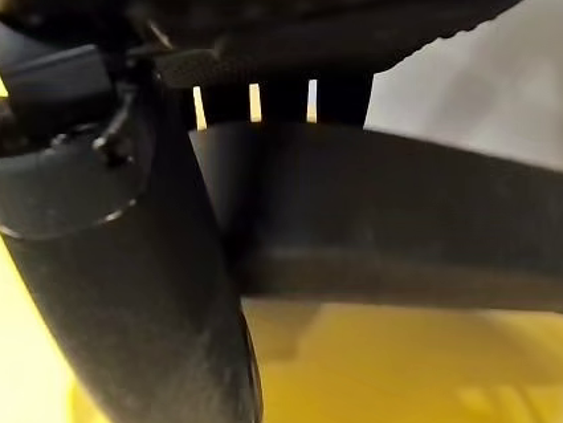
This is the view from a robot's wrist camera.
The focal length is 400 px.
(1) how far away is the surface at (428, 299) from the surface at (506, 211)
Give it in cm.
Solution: It comes to 3.3 cm.
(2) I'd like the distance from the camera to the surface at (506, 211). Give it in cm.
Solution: It's 11.2 cm away.
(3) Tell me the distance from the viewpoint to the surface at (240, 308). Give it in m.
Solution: Estimated at 0.073 m.
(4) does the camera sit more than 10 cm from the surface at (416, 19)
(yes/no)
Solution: No
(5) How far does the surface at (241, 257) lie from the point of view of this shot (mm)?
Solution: The camera is 77 mm from the surface at (241, 257).
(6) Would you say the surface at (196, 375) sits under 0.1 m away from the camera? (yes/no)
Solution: Yes
